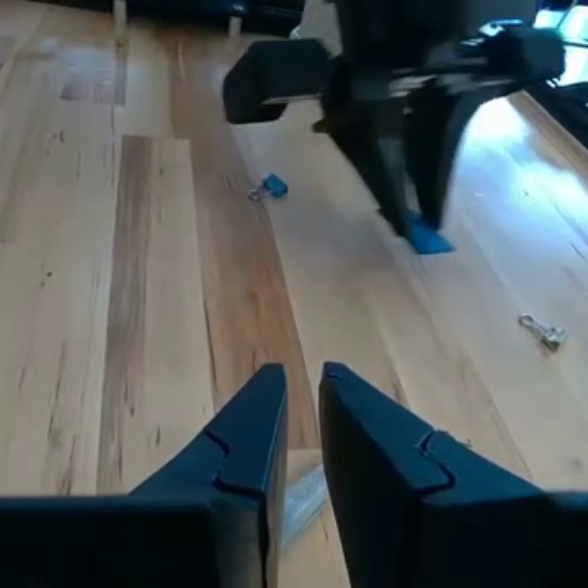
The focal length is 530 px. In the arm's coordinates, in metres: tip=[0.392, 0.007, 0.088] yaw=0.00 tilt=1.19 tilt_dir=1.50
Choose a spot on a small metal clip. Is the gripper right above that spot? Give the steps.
Small metal clip: pixel (543, 334)
Spot straight below the gripper: (237, 569)
Offset right in the image ≈ 0.163 m
Offset up in the image ≈ 0.130 m
Image right, in the arm's axes = (cos(yaw), sin(yaw)) = (cos(0.00), sin(0.00)) = (1.000, 0.000)
Image up, in the arm's axes = (-sin(yaw), cos(yaw)) = (0.000, 1.000)
Move = offset right × image right + offset up × image up = 0.163 × (1.000, 0.000) + 0.130 × (0.000, 1.000) = (0.163, 0.130) m
Goal = tip + move = (0.392, 0.007) + (0.163, 0.130) = (0.555, 0.137) m
Distance to move = √(0.163² + 0.130²) = 0.208 m
Lined up (within 0.02 m)? 0.208 ≥ 0.02, so no
